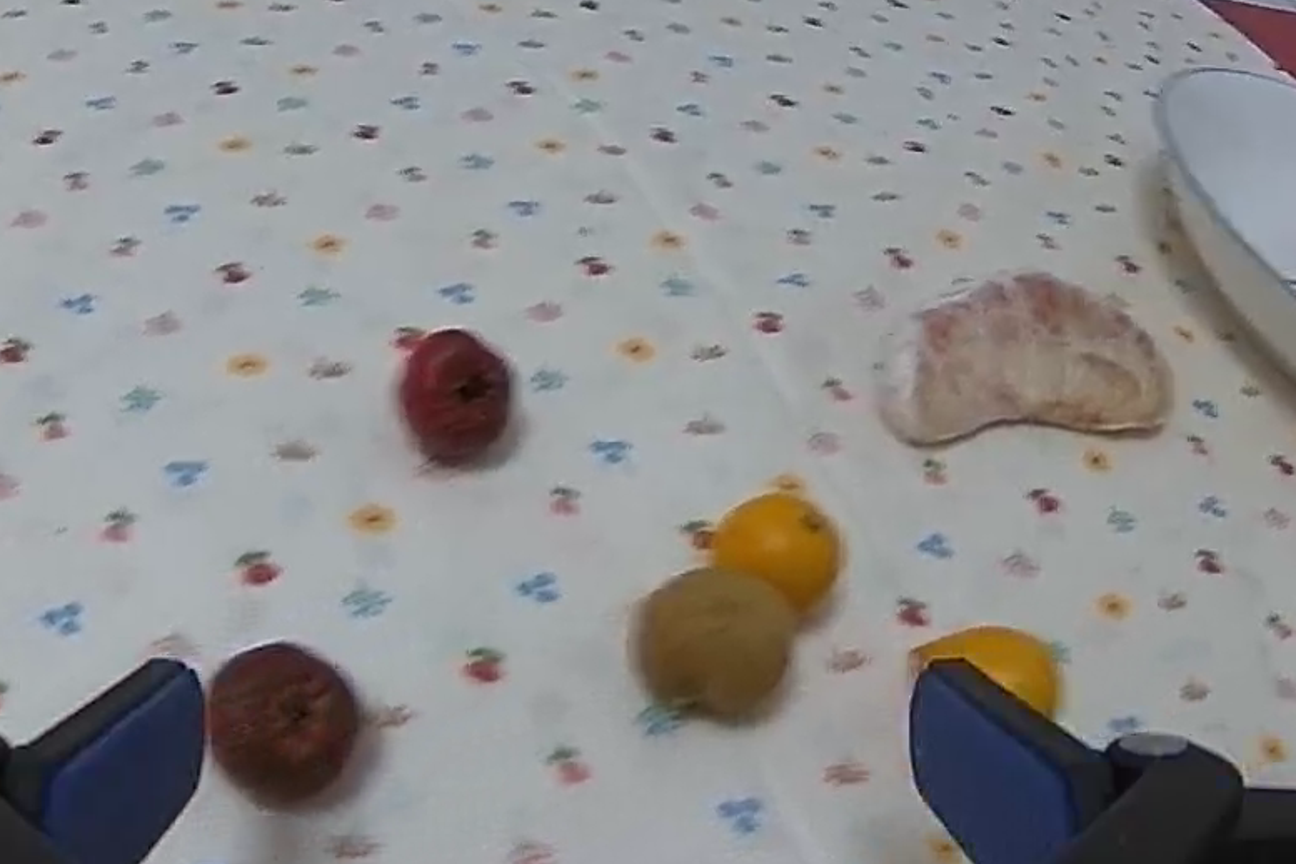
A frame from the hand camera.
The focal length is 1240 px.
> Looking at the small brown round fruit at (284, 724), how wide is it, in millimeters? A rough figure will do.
25
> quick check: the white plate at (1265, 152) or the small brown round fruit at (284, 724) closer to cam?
small brown round fruit
